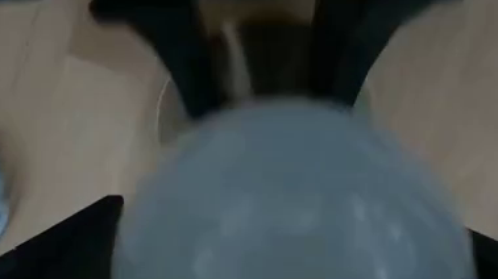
State the distance between the gripper fingertips and the lightbulb at pixel (294,236).
Answer:
2 in
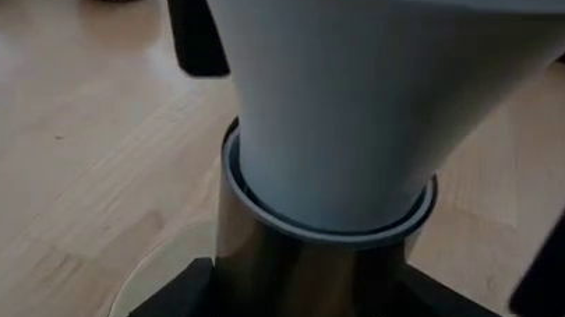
State the distance between the gripper fingertips and the white lightbulb at pixel (367,85).
Answer:
3 in
